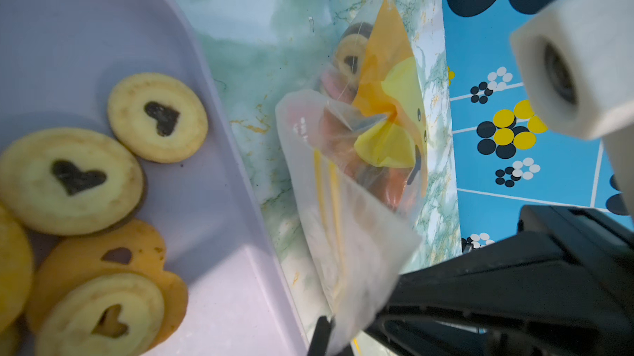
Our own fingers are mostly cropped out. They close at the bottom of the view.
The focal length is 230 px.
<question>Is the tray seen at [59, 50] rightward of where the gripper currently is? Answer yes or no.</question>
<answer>no</answer>
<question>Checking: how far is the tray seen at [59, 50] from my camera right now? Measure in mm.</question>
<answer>around 73 mm</answer>
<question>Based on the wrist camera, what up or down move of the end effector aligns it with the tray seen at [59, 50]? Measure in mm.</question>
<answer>up: 93 mm</answer>
